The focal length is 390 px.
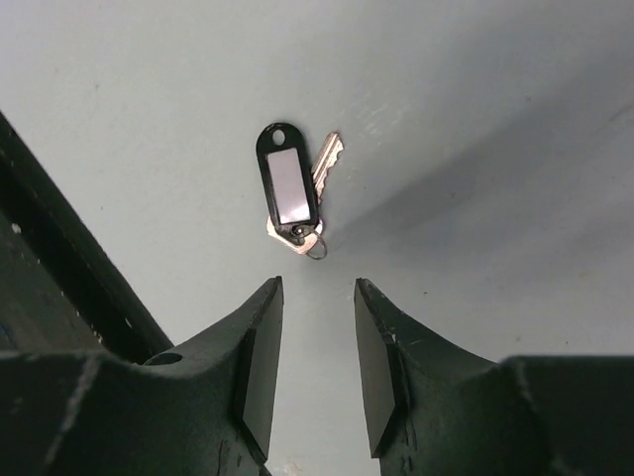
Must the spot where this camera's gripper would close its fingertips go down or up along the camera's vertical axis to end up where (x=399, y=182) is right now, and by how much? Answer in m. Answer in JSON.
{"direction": "up", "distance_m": 0.040}

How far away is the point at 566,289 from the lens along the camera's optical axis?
151 mm

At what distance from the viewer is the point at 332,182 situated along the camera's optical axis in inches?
6.42

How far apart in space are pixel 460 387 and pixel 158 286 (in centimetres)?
19.1

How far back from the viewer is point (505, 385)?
0.03 meters

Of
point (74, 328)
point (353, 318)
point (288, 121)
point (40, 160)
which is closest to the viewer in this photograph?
point (288, 121)

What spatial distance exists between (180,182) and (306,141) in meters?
0.07

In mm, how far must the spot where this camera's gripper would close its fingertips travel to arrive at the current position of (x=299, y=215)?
34

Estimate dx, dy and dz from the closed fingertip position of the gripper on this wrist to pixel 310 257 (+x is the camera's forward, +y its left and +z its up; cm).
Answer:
(2.7, 0.4, 0.9)

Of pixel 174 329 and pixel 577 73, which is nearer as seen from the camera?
pixel 577 73

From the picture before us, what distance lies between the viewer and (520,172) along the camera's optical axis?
14.3 cm

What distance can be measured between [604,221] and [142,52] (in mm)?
200

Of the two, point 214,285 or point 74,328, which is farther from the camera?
point 74,328

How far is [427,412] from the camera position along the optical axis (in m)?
0.05

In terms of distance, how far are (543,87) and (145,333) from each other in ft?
0.75

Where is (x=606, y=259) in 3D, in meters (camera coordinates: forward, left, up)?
(0.144, -0.107, -0.007)

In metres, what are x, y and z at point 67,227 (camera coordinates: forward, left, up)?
(0.220, 0.146, 0.007)

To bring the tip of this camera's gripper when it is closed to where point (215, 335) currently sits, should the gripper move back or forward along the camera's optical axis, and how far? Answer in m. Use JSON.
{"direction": "back", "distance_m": 0.061}

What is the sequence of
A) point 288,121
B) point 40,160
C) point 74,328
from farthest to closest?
1. point 74,328
2. point 40,160
3. point 288,121

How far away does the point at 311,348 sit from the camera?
0.630ft

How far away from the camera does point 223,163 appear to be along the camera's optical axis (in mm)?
173

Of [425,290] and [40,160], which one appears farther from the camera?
[40,160]

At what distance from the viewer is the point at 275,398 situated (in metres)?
0.21

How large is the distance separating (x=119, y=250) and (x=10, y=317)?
0.10 metres

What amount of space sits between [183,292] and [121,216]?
0.164 ft

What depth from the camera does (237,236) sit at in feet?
0.60

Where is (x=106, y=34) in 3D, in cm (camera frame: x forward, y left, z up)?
(17.0, 9.6, 9.2)
